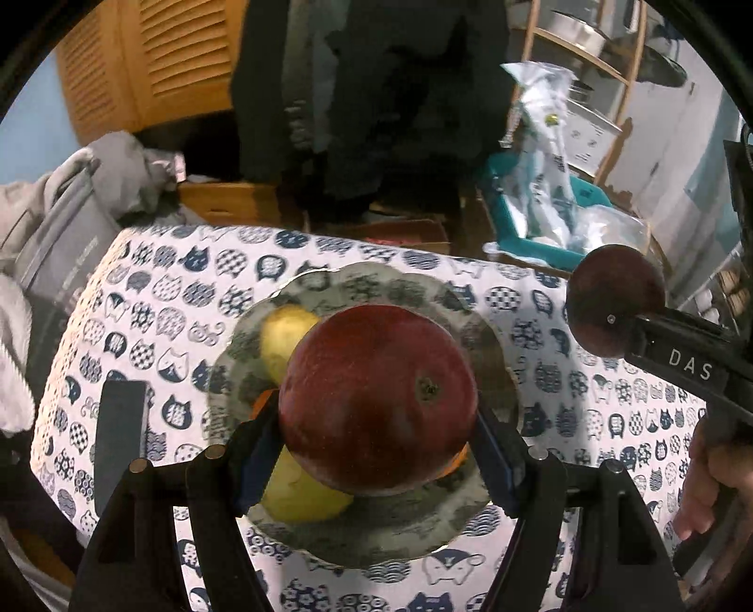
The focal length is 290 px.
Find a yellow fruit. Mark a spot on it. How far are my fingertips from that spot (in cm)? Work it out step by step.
Where the fingertips would meet: at (373, 392), depth ≈ 13.1 cm
Yellow fruit: at (288, 324), depth ≈ 21.3 cm
Ahead = object depth - fingertip depth = 21.3 - 13.1 = 8.2 cm
Right of the fingertips ≈ -6.5 cm
Down from the fingertips ≈ -3.0 cm
Straight-line distance = sqrt(ahead^2 + right^2 + down^2) = sqrt(8.2^2 + (-6.5)^2 + (-3.0)^2) = 10.9 cm
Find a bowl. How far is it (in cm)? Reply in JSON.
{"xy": [406, 526], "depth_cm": 19.1}
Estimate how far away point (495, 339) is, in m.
0.22
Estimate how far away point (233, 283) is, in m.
0.29
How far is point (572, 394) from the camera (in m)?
0.24
